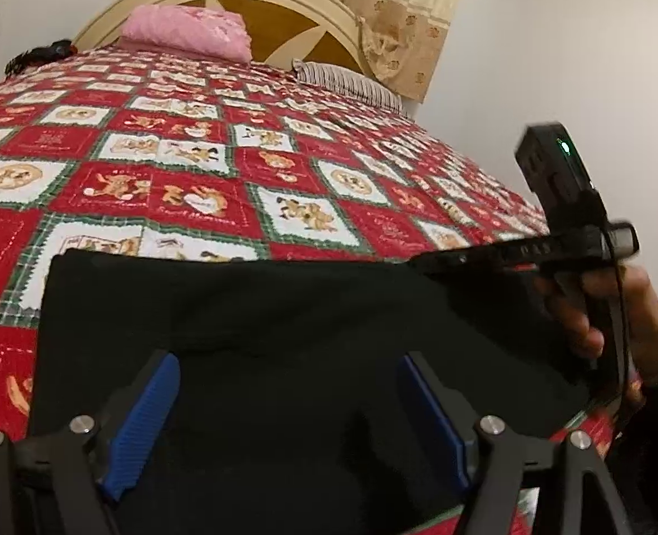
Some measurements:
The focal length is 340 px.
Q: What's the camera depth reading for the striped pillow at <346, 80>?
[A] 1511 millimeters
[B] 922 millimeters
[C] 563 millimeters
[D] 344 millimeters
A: [A]
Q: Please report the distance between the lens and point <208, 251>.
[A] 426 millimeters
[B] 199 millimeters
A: [B]
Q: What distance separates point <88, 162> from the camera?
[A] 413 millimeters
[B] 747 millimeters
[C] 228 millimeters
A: [C]
